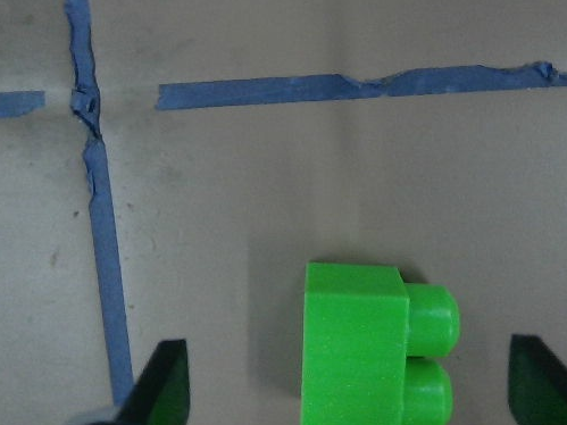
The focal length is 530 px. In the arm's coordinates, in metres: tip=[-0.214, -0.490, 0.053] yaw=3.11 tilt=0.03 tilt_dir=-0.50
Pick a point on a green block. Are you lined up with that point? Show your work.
Green block: at (376, 326)
Where the gripper would land: (342, 313)
Gap right in the image ~ 0.012 m
Gap up in the image ~ -0.005 m
Image right, in the arm's axes = (cos(yaw), sin(yaw)) = (cos(3.11), sin(3.11)) = (-1.000, 0.032)
Image up, in the arm's axes = (-sin(yaw), cos(yaw)) = (-0.032, -1.000)
Move = gap right * image right + gap up * image up = 0.012 * (-1.000, 0.032) + (-0.005) * (-0.032, -1.000) = (-0.012, 0.005) m
New position = tip + move = (-0.214, -0.490) + (-0.012, 0.005) = (-0.226, -0.485) m
Distance to move = sqrt((-0.012)**2 + 0.005**2) = 0.013 m
Lined up (within 0.02 m)? 0.013 < 0.02, so yes
